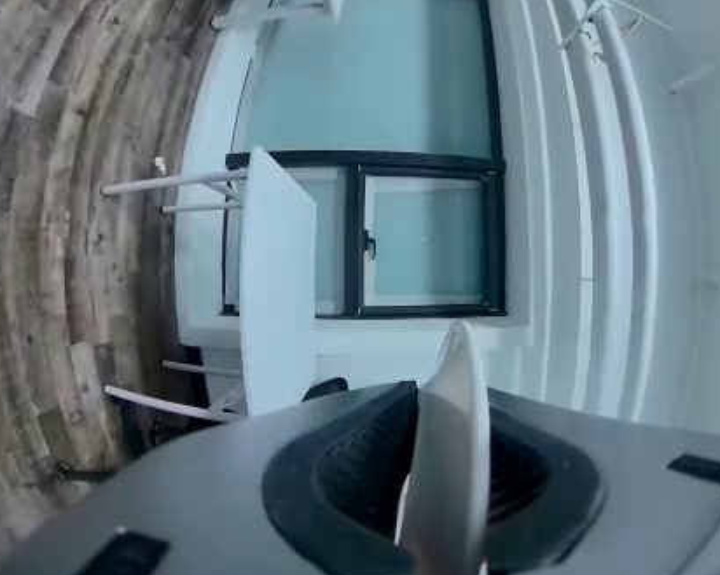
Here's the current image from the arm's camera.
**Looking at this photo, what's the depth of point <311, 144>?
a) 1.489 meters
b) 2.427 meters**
a

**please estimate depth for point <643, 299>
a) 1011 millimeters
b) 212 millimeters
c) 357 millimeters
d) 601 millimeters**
d

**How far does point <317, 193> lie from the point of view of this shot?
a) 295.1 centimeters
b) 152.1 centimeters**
b

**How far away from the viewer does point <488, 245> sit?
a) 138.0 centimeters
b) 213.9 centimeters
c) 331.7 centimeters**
a

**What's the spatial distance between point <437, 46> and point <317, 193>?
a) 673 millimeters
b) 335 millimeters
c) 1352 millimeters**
c

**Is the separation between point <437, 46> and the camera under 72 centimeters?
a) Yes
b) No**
b

